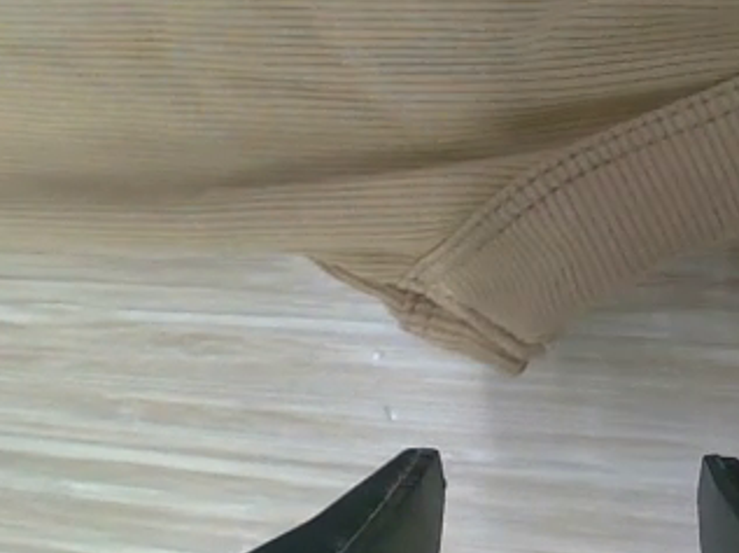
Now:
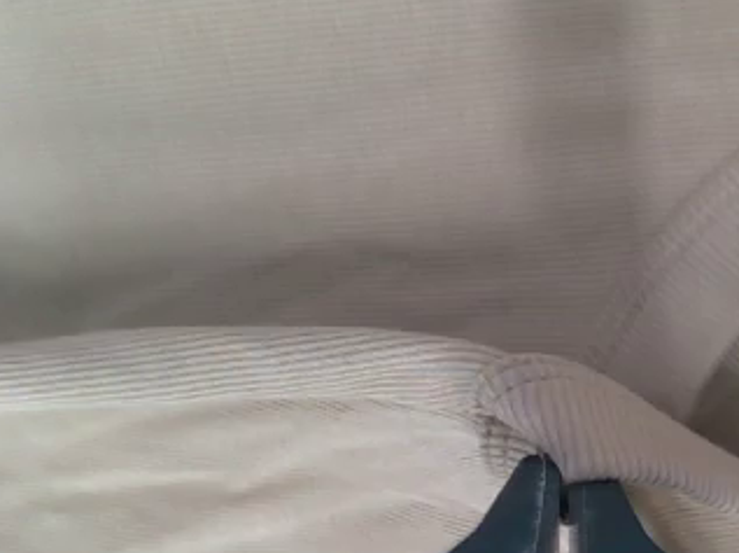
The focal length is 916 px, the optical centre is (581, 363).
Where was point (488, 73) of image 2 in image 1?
out of view
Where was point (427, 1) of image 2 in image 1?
out of view
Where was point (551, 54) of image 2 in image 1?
out of view
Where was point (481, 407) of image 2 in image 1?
moved
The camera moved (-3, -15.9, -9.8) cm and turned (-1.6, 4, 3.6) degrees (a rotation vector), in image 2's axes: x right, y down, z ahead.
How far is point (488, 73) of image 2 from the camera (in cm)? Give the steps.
Same point in image 1: out of view, so can't triangulate
Depth by eye ≈ 17.7 cm
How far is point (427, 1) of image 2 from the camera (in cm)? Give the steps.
Same point in image 1: out of view, so can't triangulate
Depth by eye ≈ 17.3 cm
